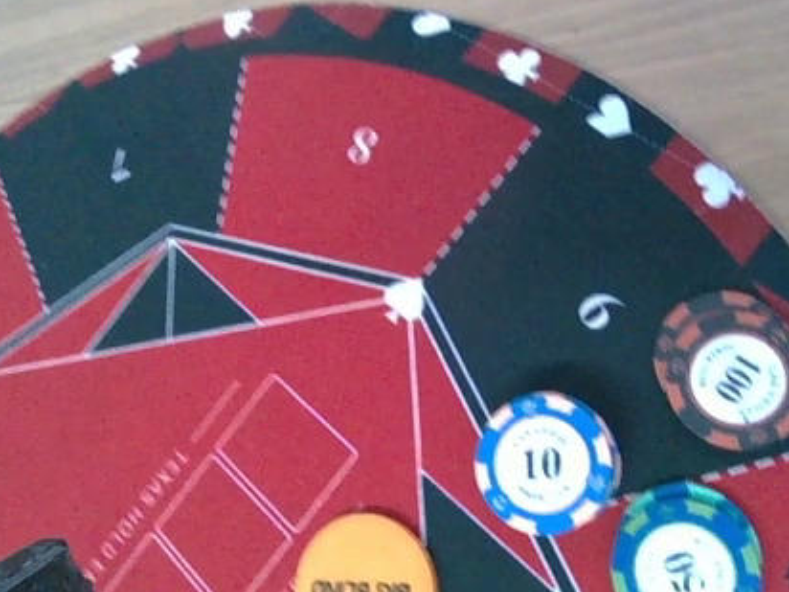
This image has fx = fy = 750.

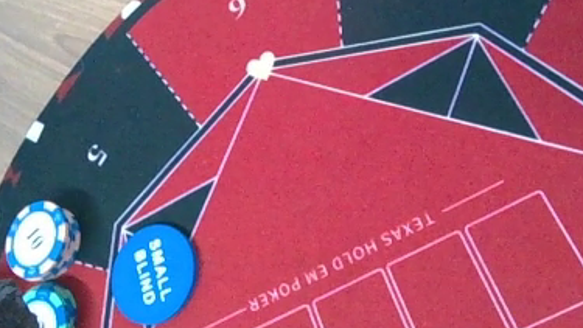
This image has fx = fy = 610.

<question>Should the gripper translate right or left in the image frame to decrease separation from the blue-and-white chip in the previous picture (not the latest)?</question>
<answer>right</answer>
